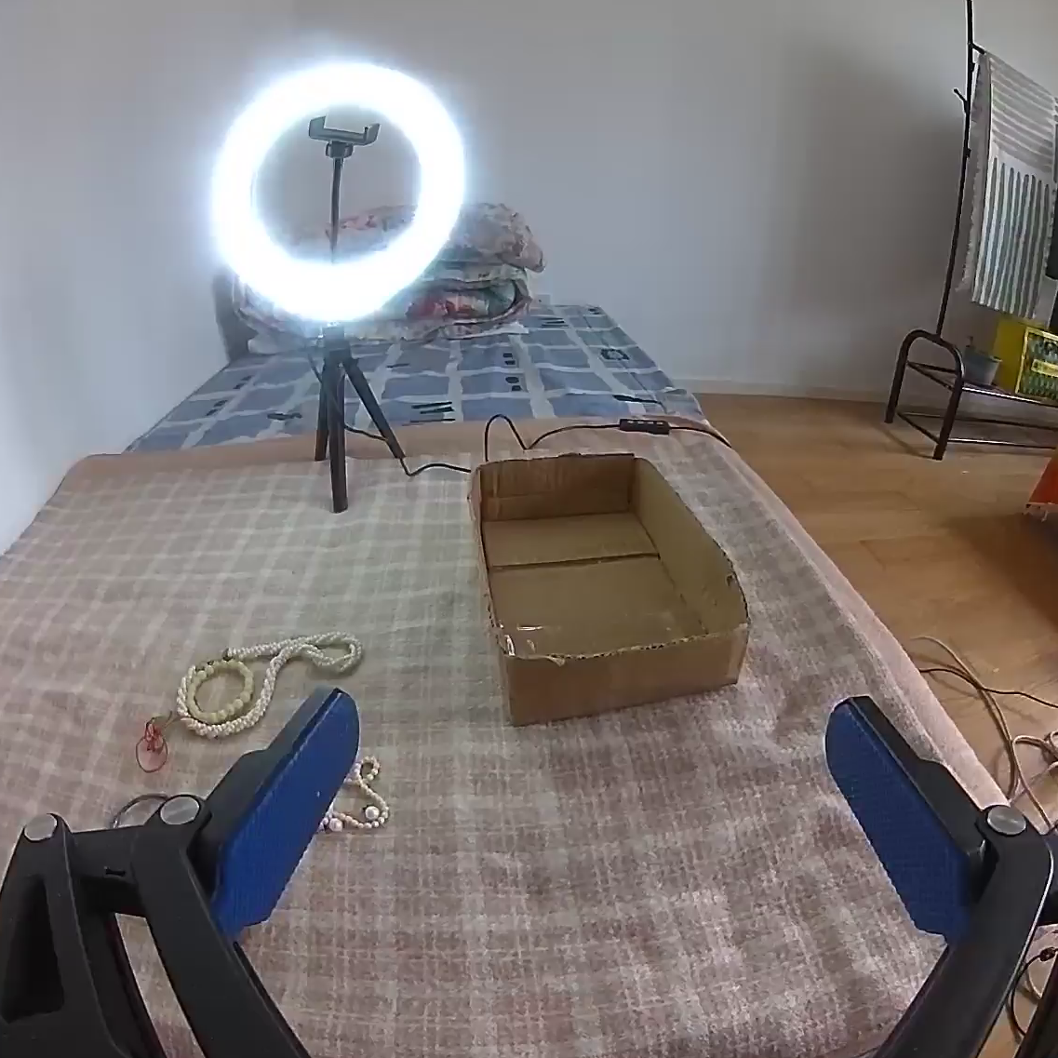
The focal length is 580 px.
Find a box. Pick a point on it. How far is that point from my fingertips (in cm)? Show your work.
Where the fingertips would meet: at (591, 684), depth: about 12.9 cm
Box: at (611, 587), depth: about 47.7 cm
Ahead = object depth - fingertip depth = 47.7 - 12.9 = 34.8 cm
Right of the fingertips: about 2.0 cm
Down from the fingertips: about 1.4 cm
Distance = sqrt(ahead^2 + right^2 + down^2) = sqrt(34.8^2 + 2.0^2 + 1.4^2) = 34.9 cm
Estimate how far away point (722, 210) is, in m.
1.661
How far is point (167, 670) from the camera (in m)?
0.355
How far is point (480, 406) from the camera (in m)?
0.892
